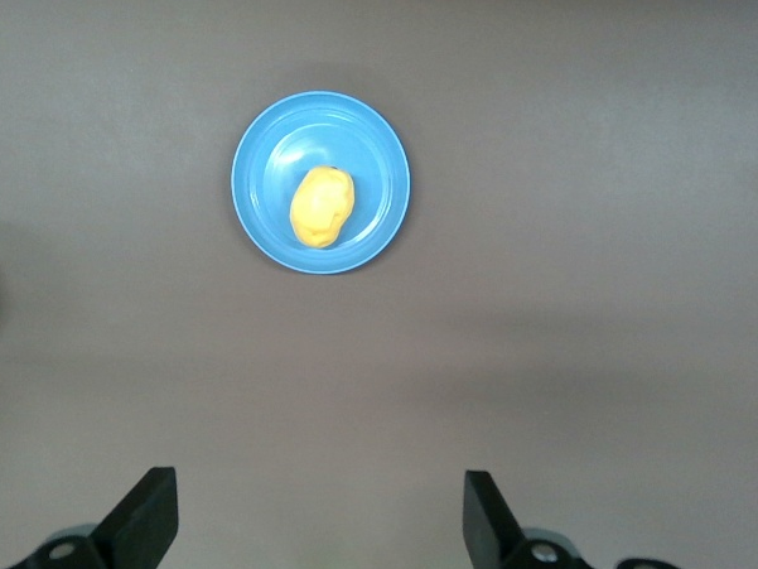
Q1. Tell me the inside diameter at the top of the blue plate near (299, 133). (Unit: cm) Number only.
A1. 19

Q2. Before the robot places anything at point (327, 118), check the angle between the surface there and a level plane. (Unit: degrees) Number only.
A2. 14

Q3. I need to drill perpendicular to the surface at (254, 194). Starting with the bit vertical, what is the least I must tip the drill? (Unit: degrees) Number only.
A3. 19

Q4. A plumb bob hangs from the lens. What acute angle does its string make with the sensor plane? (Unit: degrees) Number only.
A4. 80

